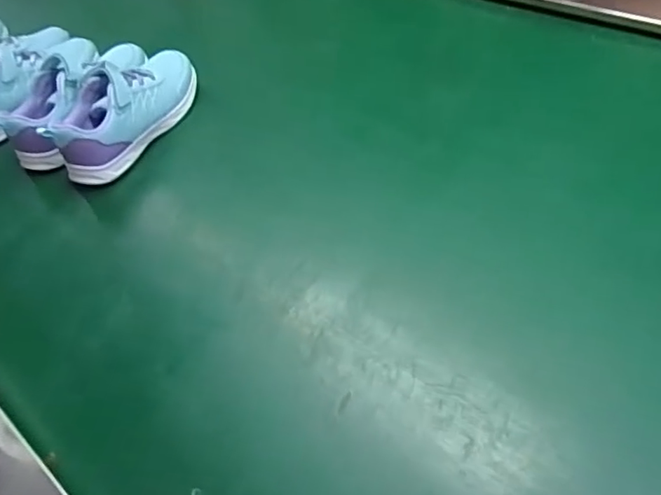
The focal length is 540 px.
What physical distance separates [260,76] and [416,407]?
0.518 metres

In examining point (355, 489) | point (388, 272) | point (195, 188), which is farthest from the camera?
point (195, 188)

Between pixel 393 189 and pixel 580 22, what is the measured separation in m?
0.380

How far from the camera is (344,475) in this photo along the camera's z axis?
1.319 ft

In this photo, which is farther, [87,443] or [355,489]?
[87,443]

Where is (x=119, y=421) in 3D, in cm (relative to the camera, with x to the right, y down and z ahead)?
(-17.8, 14.7, 45.6)

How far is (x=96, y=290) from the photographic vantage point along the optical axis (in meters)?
0.576

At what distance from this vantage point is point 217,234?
568 millimetres

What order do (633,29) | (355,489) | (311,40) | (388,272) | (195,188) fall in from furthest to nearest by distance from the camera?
1. (311,40)
2. (633,29)
3. (195,188)
4. (388,272)
5. (355,489)

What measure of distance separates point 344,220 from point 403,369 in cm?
17.6

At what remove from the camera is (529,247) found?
1.707 ft

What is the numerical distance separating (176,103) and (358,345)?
0.416 m

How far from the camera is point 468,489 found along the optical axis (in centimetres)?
38.5

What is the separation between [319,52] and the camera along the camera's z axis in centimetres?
78.6

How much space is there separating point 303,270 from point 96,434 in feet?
0.753

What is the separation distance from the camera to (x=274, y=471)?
41.4 centimetres

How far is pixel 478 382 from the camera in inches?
16.89

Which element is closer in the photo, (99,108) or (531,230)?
(531,230)

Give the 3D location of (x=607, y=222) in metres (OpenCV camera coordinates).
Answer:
(0.272, -0.025, 0.530)

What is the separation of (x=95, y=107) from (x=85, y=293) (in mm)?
226

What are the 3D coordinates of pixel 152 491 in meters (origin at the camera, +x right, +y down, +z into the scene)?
(-0.137, 0.188, 0.415)

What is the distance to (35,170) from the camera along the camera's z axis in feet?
2.146

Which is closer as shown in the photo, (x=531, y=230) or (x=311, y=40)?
(x=531, y=230)
